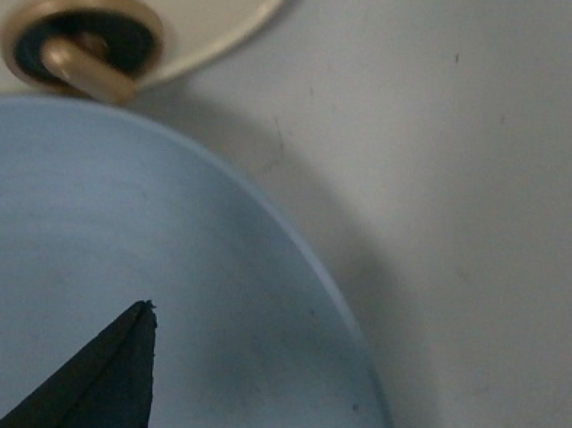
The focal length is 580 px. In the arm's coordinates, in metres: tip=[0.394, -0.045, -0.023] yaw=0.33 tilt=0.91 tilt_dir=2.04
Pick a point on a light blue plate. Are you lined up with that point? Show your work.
Light blue plate: at (31, 283)
Spot straight below the gripper: (387, 340)
Gap right in the picture ~ -0.105 m
Gap up in the picture ~ 0.015 m
Picture right, in the arm's axes = (cos(yaw), sin(yaw)) = (cos(0.33), sin(0.33)) = (0.946, 0.324)
Picture up, in the arm's axes = (-sin(yaw), cos(yaw)) = (-0.324, 0.946)
Move = gap right * picture right + gap up * picture up = -0.105 * (0.946, 0.324) + 0.015 * (-0.324, 0.946) = (-0.104, -0.020) m
New position = tip + move = (0.394, -0.045) + (-0.104, -0.020) = (0.290, -0.065) m
Length of the move = sqrt((-0.104)**2 + (-0.020)**2) = 0.106 m
Lined up (within 0.02 m)? 0.106 >= 0.02, so no
